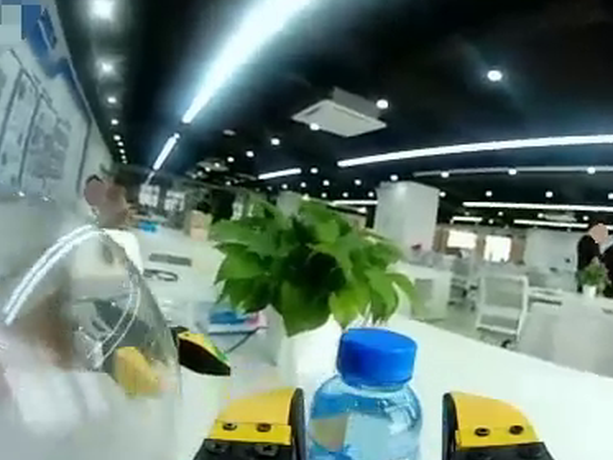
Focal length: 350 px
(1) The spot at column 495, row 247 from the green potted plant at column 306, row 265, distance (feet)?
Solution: 16.2 feet
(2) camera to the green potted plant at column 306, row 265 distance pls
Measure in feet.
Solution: 1.8 feet
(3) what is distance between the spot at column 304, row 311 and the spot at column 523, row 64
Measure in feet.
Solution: 9.8 feet
